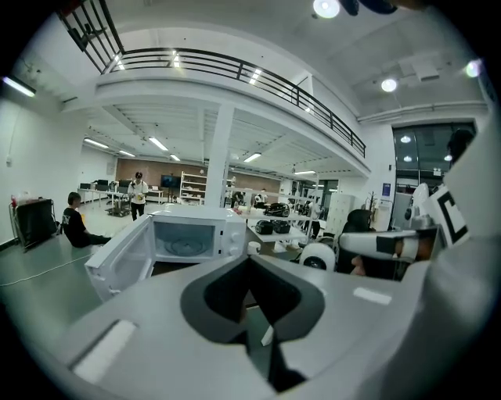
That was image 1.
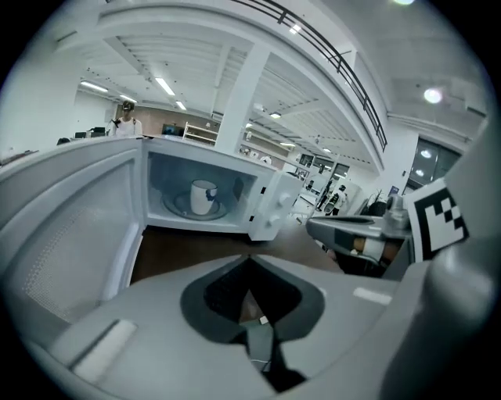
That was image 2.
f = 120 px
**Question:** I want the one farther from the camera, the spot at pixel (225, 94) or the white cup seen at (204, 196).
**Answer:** The spot at pixel (225, 94)

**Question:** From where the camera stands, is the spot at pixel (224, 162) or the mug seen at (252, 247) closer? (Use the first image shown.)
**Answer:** The mug seen at (252, 247)

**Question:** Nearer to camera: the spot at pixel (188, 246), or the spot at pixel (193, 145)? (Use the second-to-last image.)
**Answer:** The spot at pixel (188, 246)

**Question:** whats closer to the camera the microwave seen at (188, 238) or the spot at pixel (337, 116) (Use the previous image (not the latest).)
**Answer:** The microwave seen at (188, 238)

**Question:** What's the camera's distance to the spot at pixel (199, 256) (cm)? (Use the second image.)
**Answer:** Approx. 27 centimetres

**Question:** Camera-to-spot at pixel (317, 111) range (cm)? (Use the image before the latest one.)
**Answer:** Approx. 219 centimetres

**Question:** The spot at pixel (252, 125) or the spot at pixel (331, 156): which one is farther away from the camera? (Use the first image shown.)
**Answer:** The spot at pixel (331, 156)

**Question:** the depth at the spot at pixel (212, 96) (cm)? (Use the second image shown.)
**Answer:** Approx. 291 centimetres

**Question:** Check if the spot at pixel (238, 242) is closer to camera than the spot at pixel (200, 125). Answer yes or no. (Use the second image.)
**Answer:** Yes

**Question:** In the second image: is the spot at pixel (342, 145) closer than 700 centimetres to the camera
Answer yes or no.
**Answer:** Yes

